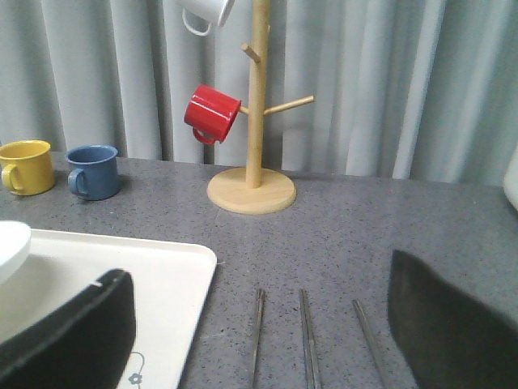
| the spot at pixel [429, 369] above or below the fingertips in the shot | Below. |
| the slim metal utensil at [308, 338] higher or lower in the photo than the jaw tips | Lower. |
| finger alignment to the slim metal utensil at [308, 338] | Right 4.8 centimetres, down 21.3 centimetres. |
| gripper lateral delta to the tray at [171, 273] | Left 10.6 centimetres. |
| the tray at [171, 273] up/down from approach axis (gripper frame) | Down 19.5 centimetres. |
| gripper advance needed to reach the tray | 31.2 centimetres. |
